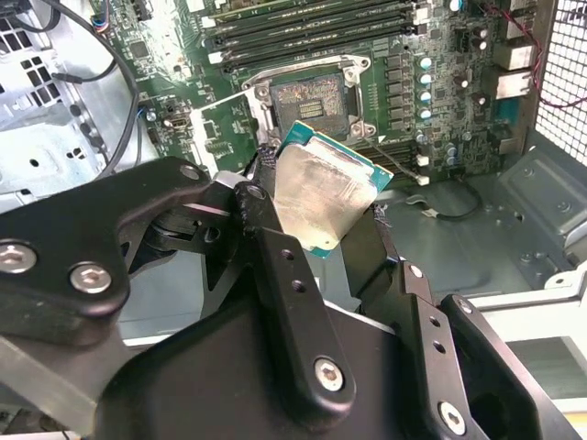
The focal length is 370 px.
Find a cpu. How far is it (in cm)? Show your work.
Position in the image: (326, 196)
Endpoints: (275, 168), (358, 216)
Size in the image = √((358 - 275)² + (216 - 168)²) = 96 px
Actual size ≈ 3.9 cm
Distance = focal length × actual size / size in the image = 370 × 3.9 / 96 = 15.0 cm
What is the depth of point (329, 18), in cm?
26.2
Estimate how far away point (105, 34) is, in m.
0.272
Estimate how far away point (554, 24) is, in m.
0.229
